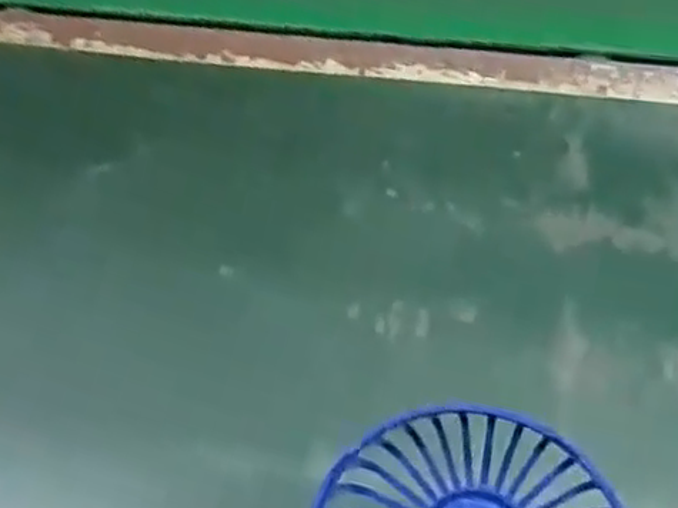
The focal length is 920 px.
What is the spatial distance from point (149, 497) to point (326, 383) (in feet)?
0.285

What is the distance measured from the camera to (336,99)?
46.3 centimetres

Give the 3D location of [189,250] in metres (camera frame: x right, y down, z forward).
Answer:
(-0.069, -0.002, 0.422)

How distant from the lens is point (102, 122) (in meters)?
0.457

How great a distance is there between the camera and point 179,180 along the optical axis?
1.447ft

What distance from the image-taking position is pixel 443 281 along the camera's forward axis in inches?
16.61

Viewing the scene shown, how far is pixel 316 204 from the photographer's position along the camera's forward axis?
441mm

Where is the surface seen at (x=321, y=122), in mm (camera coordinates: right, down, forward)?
(-9, -67, 458)

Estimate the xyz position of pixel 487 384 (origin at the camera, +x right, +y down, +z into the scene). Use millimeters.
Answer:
(63, 55, 396)

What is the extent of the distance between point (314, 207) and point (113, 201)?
9.6cm

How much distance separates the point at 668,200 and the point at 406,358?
0.466ft

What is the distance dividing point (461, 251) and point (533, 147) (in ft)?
0.208

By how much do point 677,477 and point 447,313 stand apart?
11.2 centimetres

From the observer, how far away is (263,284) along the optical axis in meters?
0.420

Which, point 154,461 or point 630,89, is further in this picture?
point 630,89

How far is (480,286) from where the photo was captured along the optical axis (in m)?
0.419

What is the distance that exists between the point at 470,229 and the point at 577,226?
4.9cm

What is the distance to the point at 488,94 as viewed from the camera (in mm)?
457

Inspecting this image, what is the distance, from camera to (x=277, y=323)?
0.412 meters

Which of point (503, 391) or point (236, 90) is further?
point (236, 90)

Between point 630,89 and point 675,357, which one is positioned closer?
point 675,357
